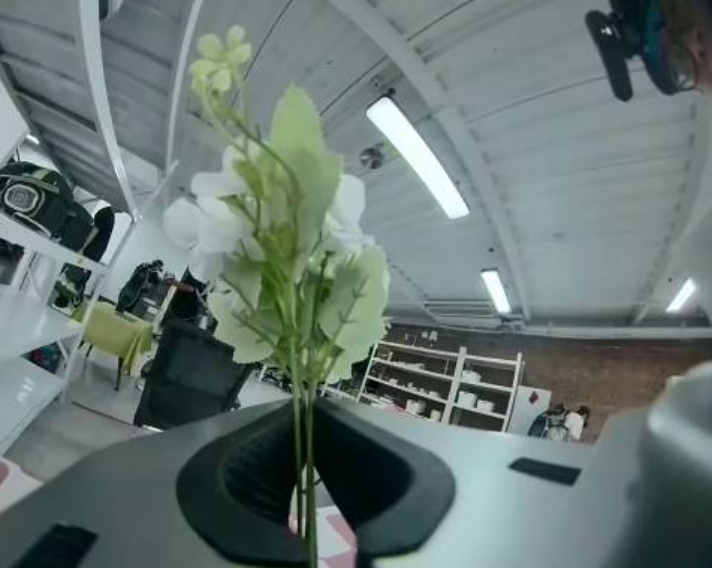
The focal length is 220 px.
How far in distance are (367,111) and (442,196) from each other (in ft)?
2.93

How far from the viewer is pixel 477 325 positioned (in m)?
4.12

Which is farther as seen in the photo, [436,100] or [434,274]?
[434,274]

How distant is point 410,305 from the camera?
4936 mm

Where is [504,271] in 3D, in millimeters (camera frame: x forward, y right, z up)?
(2967, 2063, 182)

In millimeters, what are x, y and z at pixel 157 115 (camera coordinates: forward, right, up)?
(731, -976, 919)

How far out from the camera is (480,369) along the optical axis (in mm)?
3720

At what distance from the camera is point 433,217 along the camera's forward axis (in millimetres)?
2612

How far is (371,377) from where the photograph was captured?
4922 mm

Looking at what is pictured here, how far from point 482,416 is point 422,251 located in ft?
9.43

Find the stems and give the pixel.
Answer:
(310, 513)

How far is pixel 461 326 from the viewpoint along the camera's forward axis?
4386mm

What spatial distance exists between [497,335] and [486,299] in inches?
28.40

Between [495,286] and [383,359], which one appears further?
[383,359]

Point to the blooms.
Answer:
[278,260]

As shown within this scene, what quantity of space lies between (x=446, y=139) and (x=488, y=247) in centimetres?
152.1

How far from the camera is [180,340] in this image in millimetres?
804

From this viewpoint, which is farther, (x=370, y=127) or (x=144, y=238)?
(x=144, y=238)

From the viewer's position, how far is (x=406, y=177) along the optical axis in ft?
7.26
